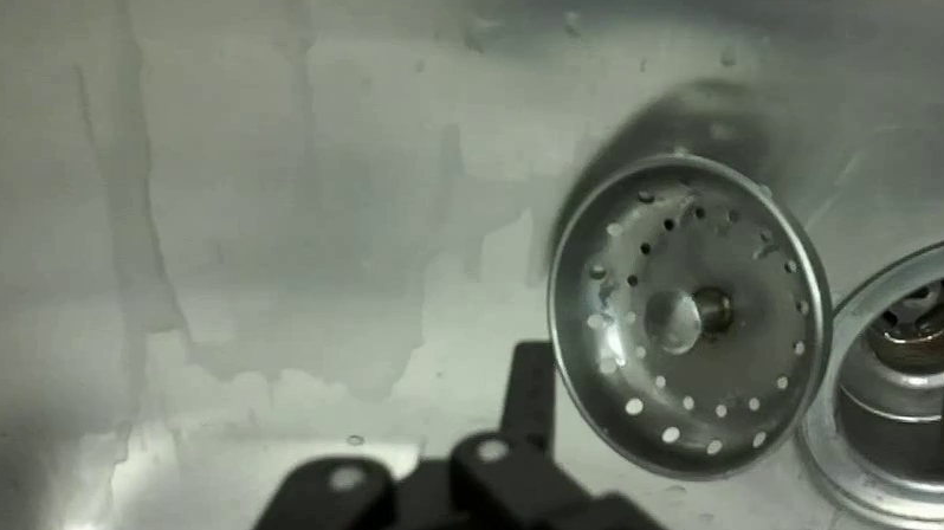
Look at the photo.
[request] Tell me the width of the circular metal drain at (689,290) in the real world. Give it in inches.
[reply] 3.0 inches
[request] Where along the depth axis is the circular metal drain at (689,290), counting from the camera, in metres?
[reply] 0.234 metres
